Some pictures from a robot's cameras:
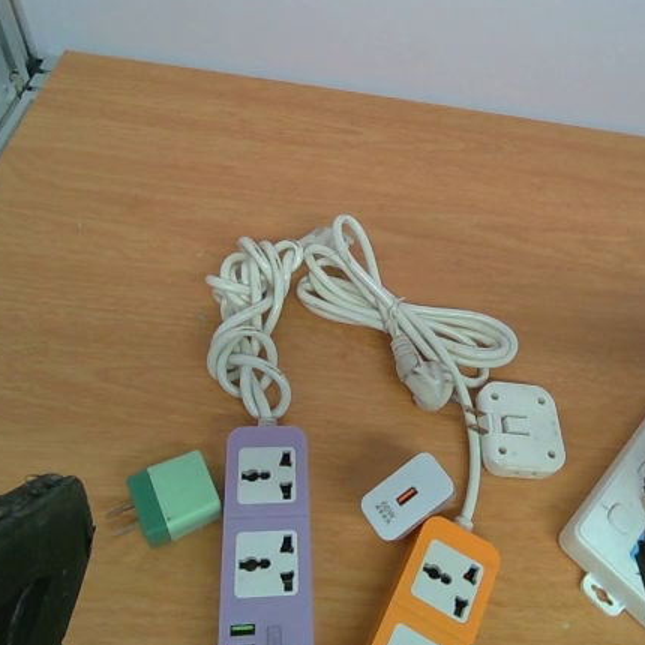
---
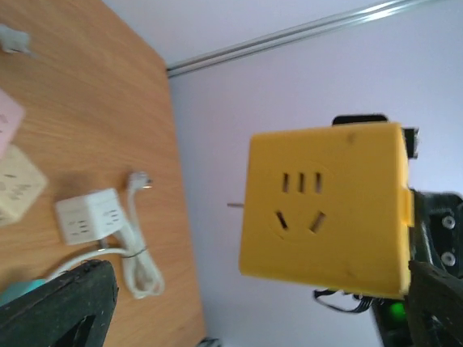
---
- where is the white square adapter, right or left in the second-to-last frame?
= right
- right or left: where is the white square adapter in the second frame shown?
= left
